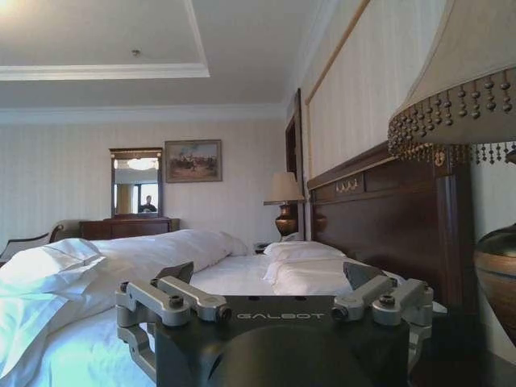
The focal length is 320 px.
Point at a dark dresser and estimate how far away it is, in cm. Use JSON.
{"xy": [108, 229], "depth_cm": 390.4}
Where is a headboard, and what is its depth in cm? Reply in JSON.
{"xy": [398, 215], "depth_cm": 122.1}
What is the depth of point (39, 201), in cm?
435.6
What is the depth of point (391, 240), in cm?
128.8
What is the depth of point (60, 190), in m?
4.375
